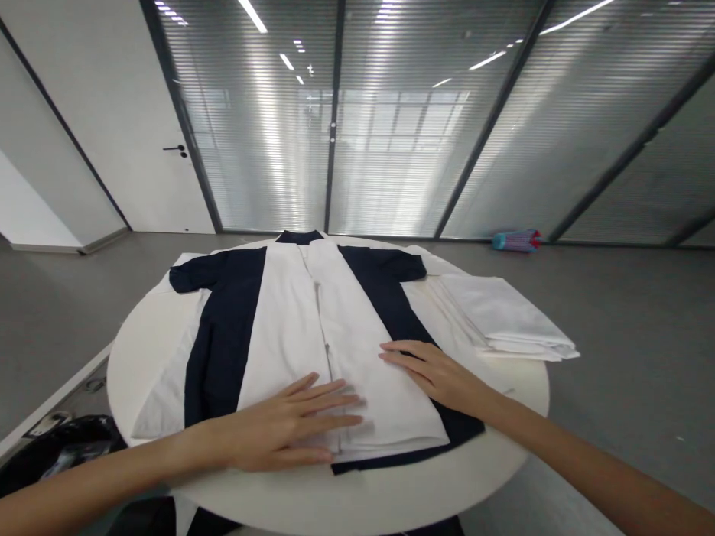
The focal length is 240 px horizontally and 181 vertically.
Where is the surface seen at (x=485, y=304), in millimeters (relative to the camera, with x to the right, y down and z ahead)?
(221, 85, 479)

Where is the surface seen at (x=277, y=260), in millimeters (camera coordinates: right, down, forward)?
(-221, -27, 640)

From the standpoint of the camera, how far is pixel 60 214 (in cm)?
160.2

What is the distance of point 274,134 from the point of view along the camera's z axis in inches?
136.02

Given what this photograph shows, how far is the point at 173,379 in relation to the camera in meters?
0.329

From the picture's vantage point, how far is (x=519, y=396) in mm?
398

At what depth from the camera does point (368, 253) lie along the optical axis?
0.729m

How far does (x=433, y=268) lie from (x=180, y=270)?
26.65 inches

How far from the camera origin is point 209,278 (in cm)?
54.6

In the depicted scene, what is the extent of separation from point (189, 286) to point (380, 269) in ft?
1.598

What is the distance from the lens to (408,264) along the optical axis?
699mm

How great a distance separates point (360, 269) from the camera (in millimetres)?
677

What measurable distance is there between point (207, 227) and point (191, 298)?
6.946 ft

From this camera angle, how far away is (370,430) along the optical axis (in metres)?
0.311

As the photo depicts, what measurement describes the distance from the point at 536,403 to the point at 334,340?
30.0cm

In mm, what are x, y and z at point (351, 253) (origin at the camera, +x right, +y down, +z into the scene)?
(-22, -57, 731)
